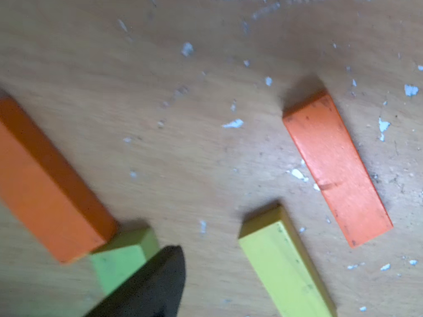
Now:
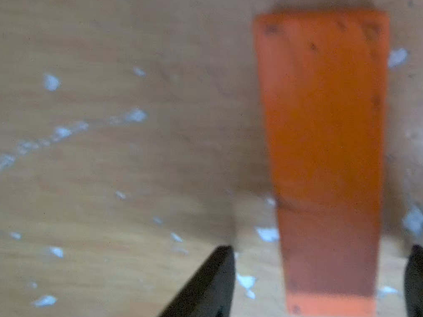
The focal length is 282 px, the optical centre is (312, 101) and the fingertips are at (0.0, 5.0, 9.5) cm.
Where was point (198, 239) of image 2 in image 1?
[366, 86]
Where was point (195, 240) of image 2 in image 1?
[364, 87]
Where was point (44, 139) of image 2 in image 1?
out of view
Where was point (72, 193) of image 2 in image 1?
[304, 38]
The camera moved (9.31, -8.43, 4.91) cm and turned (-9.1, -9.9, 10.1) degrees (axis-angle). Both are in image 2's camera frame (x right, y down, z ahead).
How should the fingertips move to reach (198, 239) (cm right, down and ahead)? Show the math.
Match in image 1: (366, 86)
Lens distortion: small
Corrected for the turn = (366, 86) rotated by (9.1, 9.9, -10.1) degrees = (413, 24)
Parallax in x = 413 - 198 = 215 px
Pixels from centre = 413 - 312 = 101 px
Depth = (focal length * move right - pixels from centre * move ahead) / parallax = (282 * 9.31 - 101 * 4.91) / 215 = (2625.42 - 495.91) / 215 = 2129.51 / 215 = 9.9 cm
Right of the camera: about -4.0 cm
Down from the camera: about 4.6 cm
Offset = (right, down, depth) - fingertips = (-4.0, 4.6, 9.9) - (0.0, 5.0, 9.5) = (-4.0, -0.4, 0.4) cm
Would closing now pinch that exact spot? maybe
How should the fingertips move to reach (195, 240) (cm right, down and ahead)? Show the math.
Match in image 1: (364, 87)
Lens distortion: small
Corrected for the turn = (364, 87) rotated by (9.1, 9.9, -10.1) degrees = (411, 25)
Parallax in x = 411 - 195 = 216 px
Pixels from centre = 411 - 312 = 99 px
Depth = (focal length * move right - pixels from centre * move ahead) / parallax = (282 * 9.31 - 99 * 4.91) / 216 = (2625.42 - 486.09) / 216 = 2139.33 / 216 = 9.9 cm
Right of the camera: about -4.2 cm
Down from the camera: about 4.6 cm
Offset = (right, down, depth) - fingertips = (-4.2, 4.6, 9.9) - (0.0, 5.0, 9.5) = (-4.2, -0.4, 0.4) cm
Would closing now pinch that exact spot? maybe
